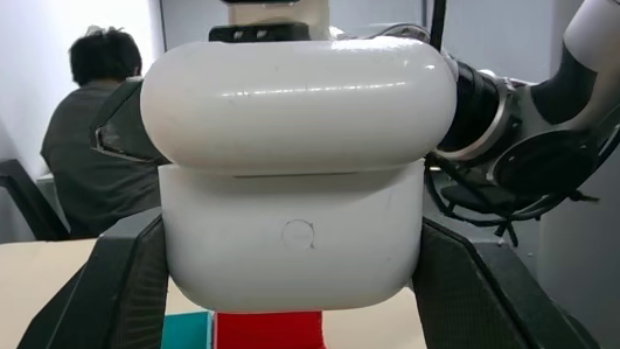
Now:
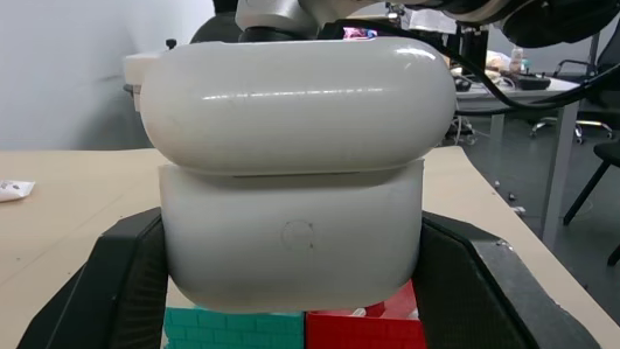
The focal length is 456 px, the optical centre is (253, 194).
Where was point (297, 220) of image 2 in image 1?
moved
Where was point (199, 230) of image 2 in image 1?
moved
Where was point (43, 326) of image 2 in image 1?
on the gripper
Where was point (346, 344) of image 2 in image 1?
out of view
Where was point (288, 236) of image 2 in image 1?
moved
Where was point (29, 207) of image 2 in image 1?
out of view
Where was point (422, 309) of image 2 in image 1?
on the gripper
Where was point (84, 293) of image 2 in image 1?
on the gripper
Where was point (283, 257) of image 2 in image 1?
moved
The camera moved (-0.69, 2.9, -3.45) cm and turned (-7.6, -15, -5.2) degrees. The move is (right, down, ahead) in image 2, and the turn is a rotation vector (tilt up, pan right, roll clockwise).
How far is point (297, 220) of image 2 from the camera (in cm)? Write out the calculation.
Same point in image 1: it moved, so can't triangulate
Estimated depth ≈ 8.2 cm
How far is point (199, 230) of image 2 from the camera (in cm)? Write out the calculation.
Same point in image 1: it moved, so can't triangulate
Estimated depth ≈ 8.3 cm
